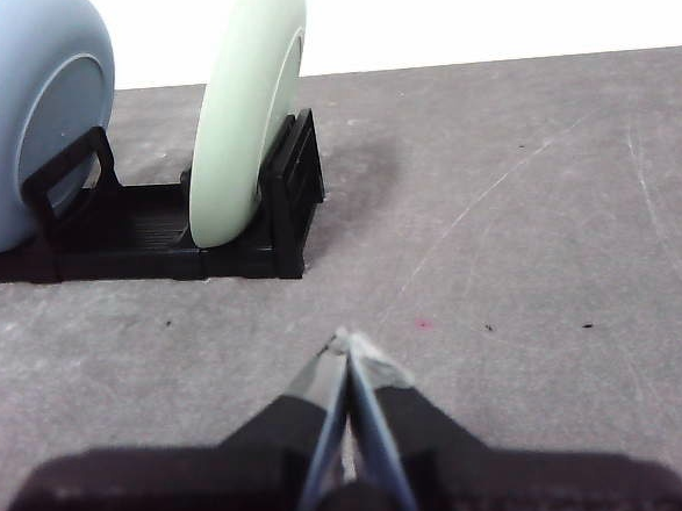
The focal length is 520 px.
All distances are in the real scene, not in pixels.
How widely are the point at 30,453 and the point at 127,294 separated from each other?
124 mm

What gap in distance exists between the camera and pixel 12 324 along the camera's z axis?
0.35 m

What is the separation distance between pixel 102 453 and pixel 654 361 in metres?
0.28

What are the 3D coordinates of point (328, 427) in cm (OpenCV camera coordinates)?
(-0.2, 3.1, 9.4)

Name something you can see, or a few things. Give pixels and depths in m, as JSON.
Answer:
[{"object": "sage green plate", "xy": [248, 109], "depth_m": 0.271}, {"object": "light blue plate", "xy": [31, 109], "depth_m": 0.320}]

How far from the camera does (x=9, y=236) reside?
0.36m

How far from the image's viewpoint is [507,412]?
25.0cm

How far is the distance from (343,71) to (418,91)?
15.1 cm

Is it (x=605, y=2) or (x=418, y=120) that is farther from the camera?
(x=605, y=2)

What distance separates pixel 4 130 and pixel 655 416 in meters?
0.38

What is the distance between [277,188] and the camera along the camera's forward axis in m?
0.32

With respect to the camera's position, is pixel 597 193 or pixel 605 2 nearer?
pixel 597 193

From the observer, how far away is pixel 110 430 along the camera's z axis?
0.27 meters

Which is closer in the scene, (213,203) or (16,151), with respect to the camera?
(213,203)

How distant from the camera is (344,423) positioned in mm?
120

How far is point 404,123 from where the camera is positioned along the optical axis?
0.56 m

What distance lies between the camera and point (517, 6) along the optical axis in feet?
2.19

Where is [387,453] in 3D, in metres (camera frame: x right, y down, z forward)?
(0.007, 0.031, 0.083)
